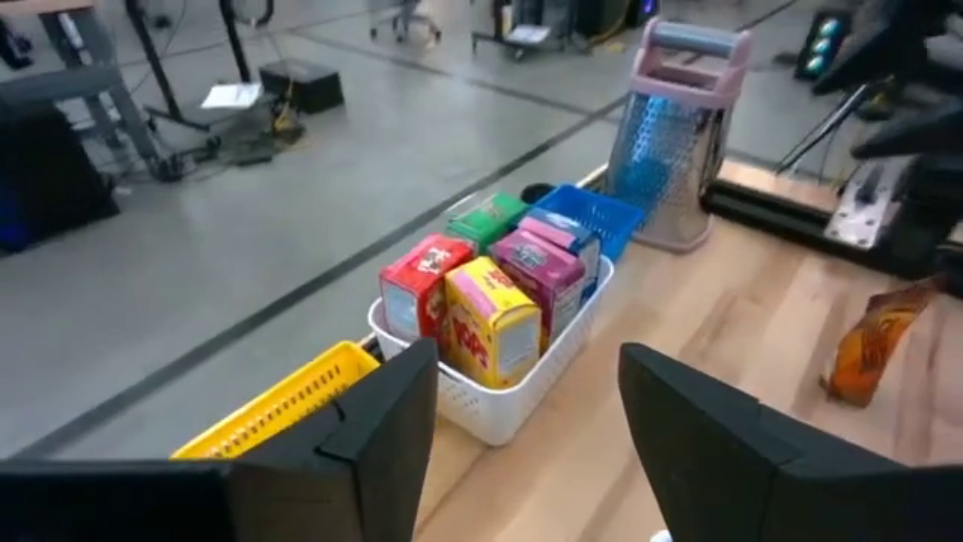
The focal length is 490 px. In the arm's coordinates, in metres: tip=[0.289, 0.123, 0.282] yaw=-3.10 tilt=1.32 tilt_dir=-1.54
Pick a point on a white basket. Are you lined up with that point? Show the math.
White basket: at (489, 411)
Where the gripper would land if lowered straight down: below the picture
Gap right in the picture ~ 0.001 m
Gap up in the picture ~ 0.160 m
Picture right, in the arm's axes = (cos(yaw), sin(yaw)) = (cos(-3.10), sin(-3.10)) = (-0.999, -0.042)
Picture up, in the arm's axes = (-sin(yaw), cos(yaw)) = (0.042, -0.999)
Move = gap right * picture right + gap up * picture up = 0.001 * (-0.999, -0.042) + 0.160 * (0.042, -0.999) = (0.006, -0.160) m
New position = tip + move = (0.289, 0.123) + (0.006, -0.160) = (0.295, -0.037) m
Length of the move = sqrt(0.006**2 + (-0.160)**2) = 0.160 m
Lined up (within 0.02 m)? 0.160 >= 0.02, so no
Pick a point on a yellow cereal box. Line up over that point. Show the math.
Yellow cereal box: at (492, 313)
Where the gripper would land if lowered straight down: below the picture
Gap right in the picture ~ -0.001 m
Gap up in the picture ~ 0.176 m
Picture right, in the arm's axes = (cos(yaw), sin(yaw)) = (cos(-3.10), sin(-3.10)) = (-0.999, -0.042)
Picture up, in the arm's axes = (-sin(yaw), cos(yaw)) = (0.042, -0.999)
Move = gap right * picture right + gap up * picture up = -0.001 * (-0.999, -0.042) + 0.176 * (0.042, -0.999) = (0.008, -0.176) m
New position = tip + move = (0.289, 0.123) + (0.008, -0.176) = (0.297, -0.053) m
Length of the move = sqrt(0.008**2 + (-0.176)**2) = 0.176 m
Lined up already (within 0.02 m)? 0.176 >= 0.02, so no
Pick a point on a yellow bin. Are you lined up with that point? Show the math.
Yellow bin: at (342, 366)
Where the gripper would land if lowered straight down: below the picture
Gap right in the picture ~ -0.125 m
Gap up in the picture ~ 0.223 m
Picture right, in the arm's axes = (cos(yaw), sin(yaw)) = (cos(-3.10), sin(-3.10)) = (-0.999, -0.042)
Picture up, in the arm's axes = (-sin(yaw), cos(yaw)) = (0.042, -0.999)
Move = gap right * picture right + gap up * picture up = -0.125 * (-0.999, -0.042) + 0.223 * (0.042, -0.999) = (0.134, -0.218) m
New position = tip + move = (0.289, 0.123) + (0.134, -0.218) = (0.423, -0.095) m
Length of the move = sqrt(0.134**2 + (-0.218)**2) = 0.256 m
Lined up (within 0.02 m)? 0.256 >= 0.02, so no
